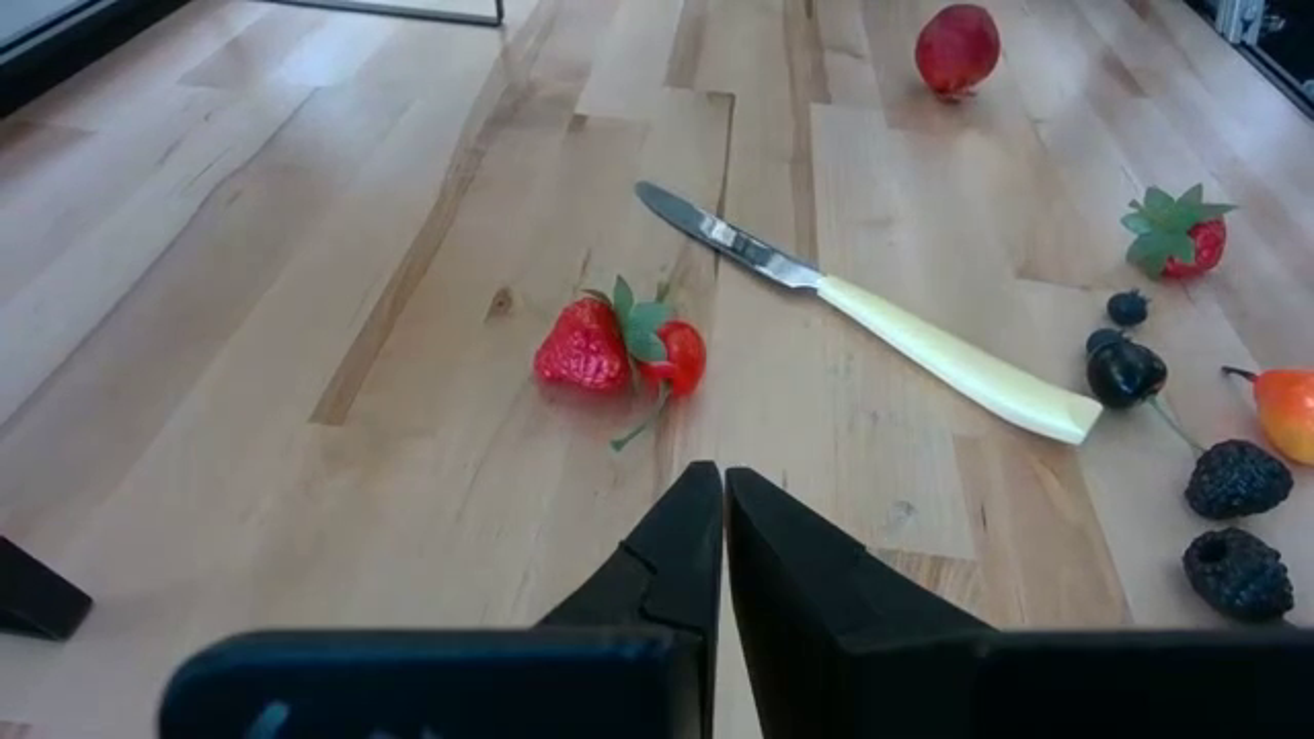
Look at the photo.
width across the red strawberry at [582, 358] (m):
0.029
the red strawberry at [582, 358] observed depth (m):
0.222
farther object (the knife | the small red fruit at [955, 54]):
small red fruit
